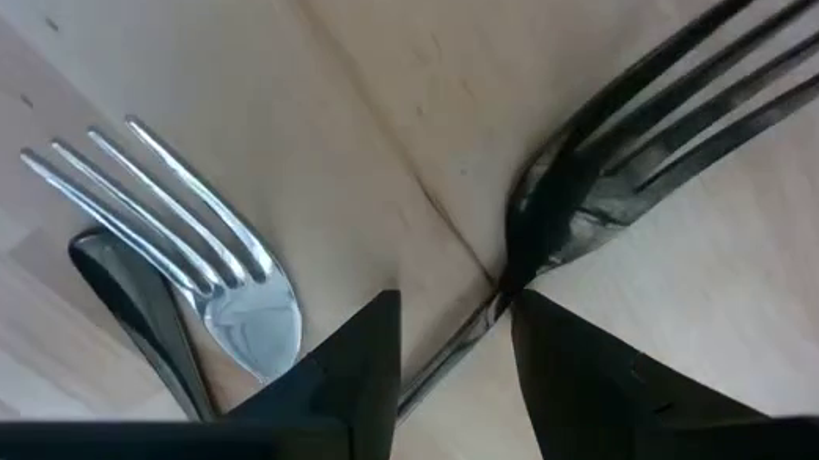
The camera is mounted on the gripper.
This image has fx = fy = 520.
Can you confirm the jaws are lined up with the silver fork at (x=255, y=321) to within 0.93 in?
no

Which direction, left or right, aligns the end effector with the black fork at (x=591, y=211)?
right

